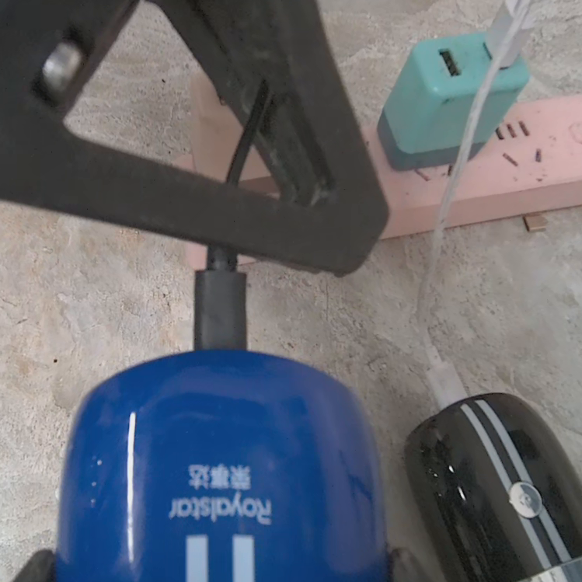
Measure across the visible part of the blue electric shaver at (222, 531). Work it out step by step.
Actual span ~ 5.2 cm
Opposite edges: (59, 531), (384, 531)
Apparent span = 384 - 59 = 325 px
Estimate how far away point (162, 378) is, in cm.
8.4
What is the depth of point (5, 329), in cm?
22.9
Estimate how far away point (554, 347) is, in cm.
23.0
